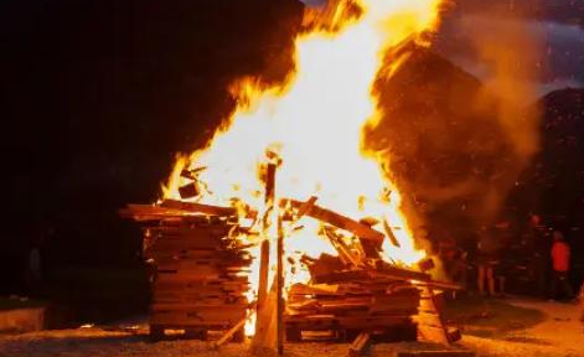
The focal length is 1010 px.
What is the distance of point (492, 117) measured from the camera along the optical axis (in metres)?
44.5

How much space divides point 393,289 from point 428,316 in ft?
2.32

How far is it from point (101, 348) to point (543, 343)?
266 inches

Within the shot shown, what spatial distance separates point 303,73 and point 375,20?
130 cm

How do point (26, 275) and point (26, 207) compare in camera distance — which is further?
point (26, 207)

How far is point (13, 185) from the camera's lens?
50.3 metres

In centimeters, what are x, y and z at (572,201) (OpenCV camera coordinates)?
(1003, 83, 3628)

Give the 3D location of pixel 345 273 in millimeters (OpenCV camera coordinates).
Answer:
(710, 1264, 13421)

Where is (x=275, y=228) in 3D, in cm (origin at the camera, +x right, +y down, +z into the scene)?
(-21, 66, 1328)

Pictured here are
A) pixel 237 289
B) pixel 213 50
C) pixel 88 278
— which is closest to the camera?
pixel 237 289

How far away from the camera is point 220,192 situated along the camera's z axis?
46.1 feet

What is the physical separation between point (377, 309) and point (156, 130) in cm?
4686

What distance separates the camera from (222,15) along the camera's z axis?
2887 inches

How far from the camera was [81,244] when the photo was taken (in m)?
43.7

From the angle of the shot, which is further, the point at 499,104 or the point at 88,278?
the point at 499,104

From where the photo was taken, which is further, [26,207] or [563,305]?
[26,207]

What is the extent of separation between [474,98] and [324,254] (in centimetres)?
3207

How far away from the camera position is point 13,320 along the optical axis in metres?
16.9

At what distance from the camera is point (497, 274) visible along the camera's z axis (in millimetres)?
28514

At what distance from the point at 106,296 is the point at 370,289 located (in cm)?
1610

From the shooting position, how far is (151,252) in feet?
44.1

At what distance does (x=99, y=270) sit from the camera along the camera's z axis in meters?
37.5

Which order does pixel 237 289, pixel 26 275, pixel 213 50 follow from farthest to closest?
pixel 213 50 → pixel 26 275 → pixel 237 289
